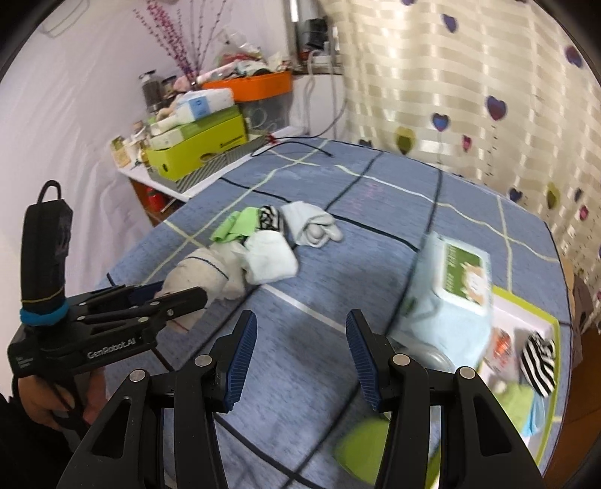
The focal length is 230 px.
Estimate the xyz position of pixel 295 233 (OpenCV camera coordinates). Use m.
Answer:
(-0.006, -0.031, 0.323)

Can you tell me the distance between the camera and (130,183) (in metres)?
0.867

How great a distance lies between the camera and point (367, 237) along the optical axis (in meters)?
0.328

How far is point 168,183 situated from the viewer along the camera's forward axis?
49.3cm

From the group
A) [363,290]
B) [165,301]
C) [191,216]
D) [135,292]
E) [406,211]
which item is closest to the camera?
[165,301]

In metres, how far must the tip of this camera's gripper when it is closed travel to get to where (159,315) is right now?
0.098

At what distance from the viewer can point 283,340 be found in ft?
0.781

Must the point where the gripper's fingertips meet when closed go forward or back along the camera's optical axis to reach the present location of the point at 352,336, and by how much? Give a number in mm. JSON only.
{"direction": "back", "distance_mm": 24}

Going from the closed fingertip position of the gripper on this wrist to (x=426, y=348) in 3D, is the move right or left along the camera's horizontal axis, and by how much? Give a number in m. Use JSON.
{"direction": "right", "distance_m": 0.105}

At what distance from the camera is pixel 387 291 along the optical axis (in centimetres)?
26.6

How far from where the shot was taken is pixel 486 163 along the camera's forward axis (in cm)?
44.3

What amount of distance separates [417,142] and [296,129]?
0.423m

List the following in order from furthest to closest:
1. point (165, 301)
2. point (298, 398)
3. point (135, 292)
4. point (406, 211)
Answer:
1. point (406, 211)
2. point (298, 398)
3. point (135, 292)
4. point (165, 301)

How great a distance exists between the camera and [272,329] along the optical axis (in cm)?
24.7

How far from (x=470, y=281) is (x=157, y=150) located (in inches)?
27.63

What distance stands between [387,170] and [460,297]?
0.373 meters

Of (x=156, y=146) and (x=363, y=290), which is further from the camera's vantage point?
(x=156, y=146)

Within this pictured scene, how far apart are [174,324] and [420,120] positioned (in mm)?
613

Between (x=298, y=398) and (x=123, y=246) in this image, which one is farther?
(x=123, y=246)

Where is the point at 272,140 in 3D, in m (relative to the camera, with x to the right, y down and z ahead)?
(-0.083, -0.345, 0.630)

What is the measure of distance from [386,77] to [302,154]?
0.307 metres

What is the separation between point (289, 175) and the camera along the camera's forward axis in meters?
0.465

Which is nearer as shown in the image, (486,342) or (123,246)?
(486,342)

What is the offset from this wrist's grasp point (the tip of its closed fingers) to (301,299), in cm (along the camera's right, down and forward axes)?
(0.0, 1.6, 14.1)

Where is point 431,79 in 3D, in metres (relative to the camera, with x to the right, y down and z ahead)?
(0.305, -0.405, 0.350)

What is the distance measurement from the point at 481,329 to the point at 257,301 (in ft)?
0.816

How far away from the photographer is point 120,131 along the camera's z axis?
698 mm
